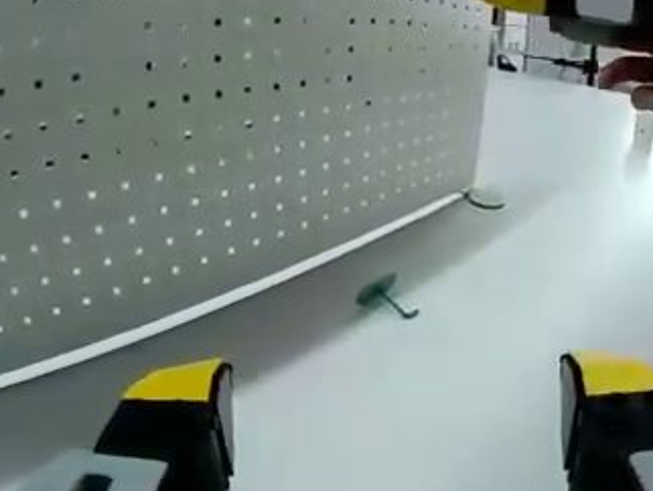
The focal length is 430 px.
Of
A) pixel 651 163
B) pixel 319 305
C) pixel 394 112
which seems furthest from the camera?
pixel 651 163

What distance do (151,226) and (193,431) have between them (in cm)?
24.4

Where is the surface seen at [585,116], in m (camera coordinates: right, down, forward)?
(0.752, -0.356, 1.048)

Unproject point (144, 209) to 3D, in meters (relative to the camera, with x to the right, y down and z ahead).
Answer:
(-0.132, -0.021, 0.292)

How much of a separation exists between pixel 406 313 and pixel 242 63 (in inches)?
9.46

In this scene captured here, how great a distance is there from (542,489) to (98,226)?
329 mm

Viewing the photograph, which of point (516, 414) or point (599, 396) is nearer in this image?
point (599, 396)

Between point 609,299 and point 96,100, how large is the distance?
0.463 m

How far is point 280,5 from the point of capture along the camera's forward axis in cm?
28.6

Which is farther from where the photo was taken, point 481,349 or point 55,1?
point 481,349

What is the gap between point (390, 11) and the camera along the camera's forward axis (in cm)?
35.5

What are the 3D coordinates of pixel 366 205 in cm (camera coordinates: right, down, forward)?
(4.1, -4.1, 44.7)

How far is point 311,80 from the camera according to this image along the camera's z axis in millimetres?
336

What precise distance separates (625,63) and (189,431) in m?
0.314

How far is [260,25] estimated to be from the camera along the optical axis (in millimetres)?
285

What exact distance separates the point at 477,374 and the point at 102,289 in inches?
11.15

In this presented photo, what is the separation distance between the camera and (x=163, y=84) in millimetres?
261

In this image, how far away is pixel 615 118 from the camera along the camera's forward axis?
3.404ft

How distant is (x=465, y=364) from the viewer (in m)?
0.307

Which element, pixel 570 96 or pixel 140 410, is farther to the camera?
pixel 570 96

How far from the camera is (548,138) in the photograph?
823mm

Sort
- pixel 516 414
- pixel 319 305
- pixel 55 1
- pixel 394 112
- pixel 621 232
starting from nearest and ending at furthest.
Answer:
pixel 55 1
pixel 516 414
pixel 319 305
pixel 394 112
pixel 621 232

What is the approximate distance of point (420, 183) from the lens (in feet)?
1.632
